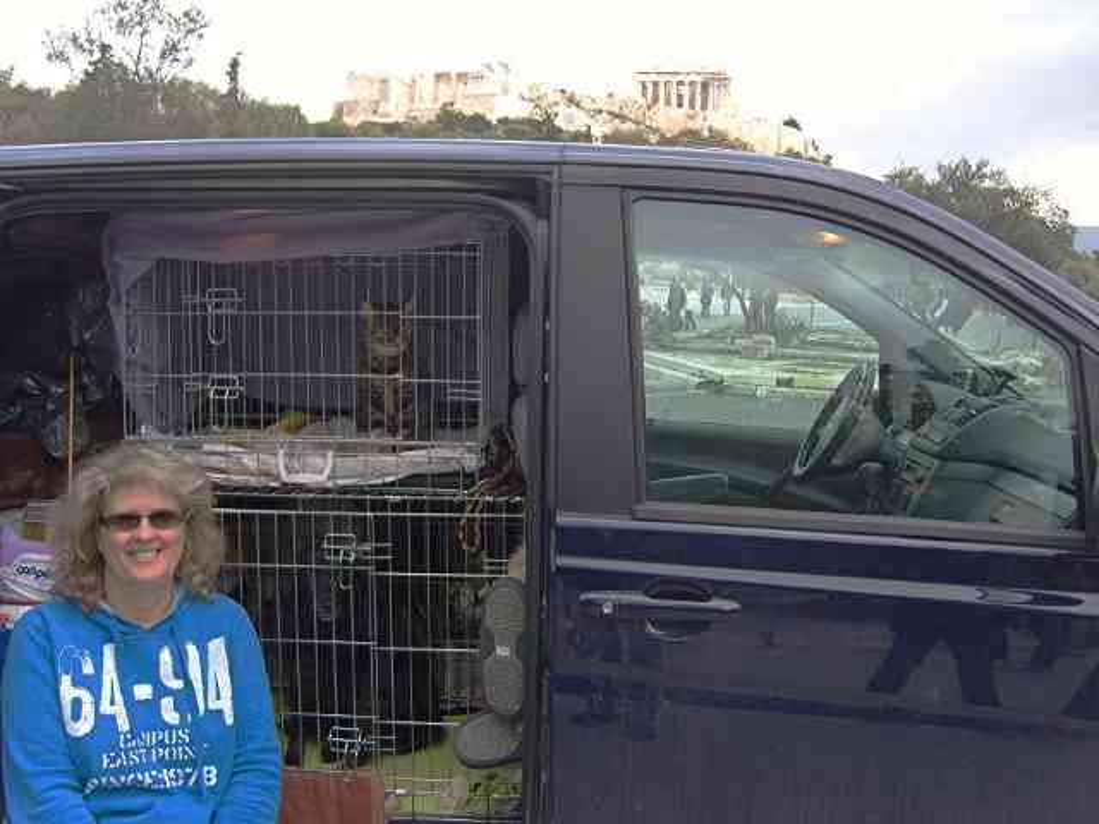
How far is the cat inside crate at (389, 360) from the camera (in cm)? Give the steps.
Opposite edges: (385, 301), (385, 435)
True span ≈ 38.1 cm
Span in pixels = 435 - 301 = 134 px
Focal length ≈ 1100 px
Depth = focal length × true span / span in pixels = 1100 × 38.1 / 134 = 312.8 cm
